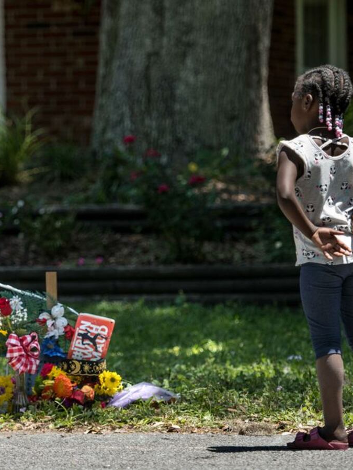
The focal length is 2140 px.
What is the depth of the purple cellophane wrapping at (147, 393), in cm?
1030.5
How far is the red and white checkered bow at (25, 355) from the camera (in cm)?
999.2
